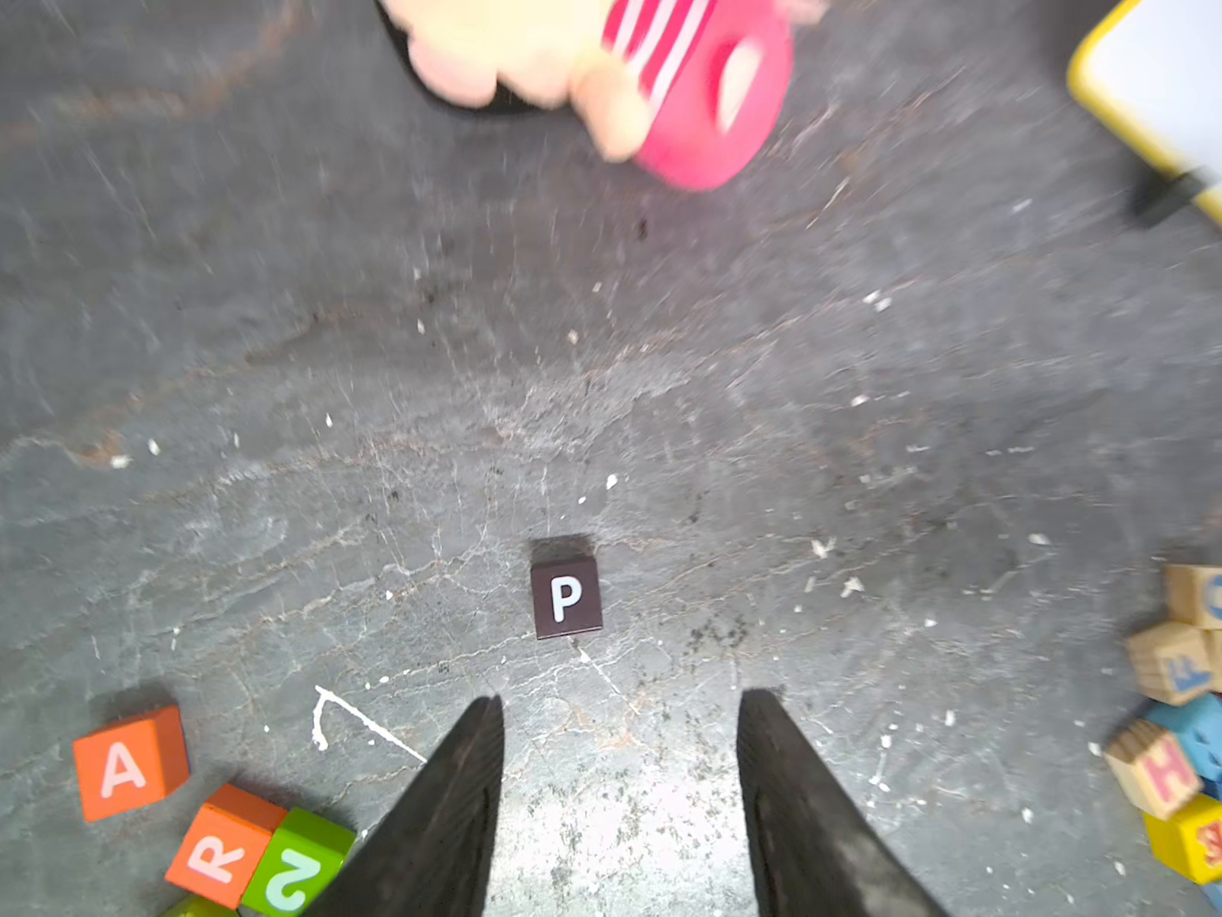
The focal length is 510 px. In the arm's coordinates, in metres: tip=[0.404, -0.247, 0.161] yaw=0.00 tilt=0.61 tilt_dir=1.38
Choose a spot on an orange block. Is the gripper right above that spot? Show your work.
Orange block: at (234, 826)
Spot straight below the gripper: (582, 599)
Offset right in the picture ≈ -0.138 m
Offset up in the picture ≈ -0.079 m
Picture right, in the arm's axes = (cos(yaw), sin(yaw)) = (cos(0.00), sin(0.00)) = (1.000, 0.000)
Picture up, in the arm's axes = (-sin(yaw), cos(yaw)) = (0.000, 1.000)
Move = offset right × picture right + offset up × picture up = -0.138 × (1.000, 0.000) + (-0.079) × (0.000, 1.000) = (-0.138, -0.079) m
New position = tip + move = (0.404, -0.247) + (-0.138, -0.079) = (0.266, -0.326) m
Length of the move = √((-0.138)² + (-0.079)²) = 0.159 m
Lined up (within 0.02 m)? 0.159 ≥ 0.02, so no
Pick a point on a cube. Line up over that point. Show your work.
Cube: at (1206, 590)
Spot straight below the gripper: (582, 599)
Offset right in the picture ≈ 0.333 m
Offset up in the picture ≈ -0.004 m
Picture right, in the arm's axes = (cos(yaw), sin(yaw)) = (cos(0.00), sin(0.00)) = (1.000, 0.000)
Picture up, in the arm's axes = (-sin(yaw), cos(yaw)) = (0.000, 1.000)
Move = offset right × picture right + offset up × picture up = 0.333 × (1.000, 0.000) + (-0.004) × (0.000, 1.000) = (0.333, -0.004) m
New position = tip + move = (0.404, -0.247) + (0.333, -0.004) = (0.737, -0.251) m
Length of the move = √(0.333² + (-0.004)²) = 0.333 m
Lined up before moving (within 0.02 m)? 0.333 ≥ 0.02, so no
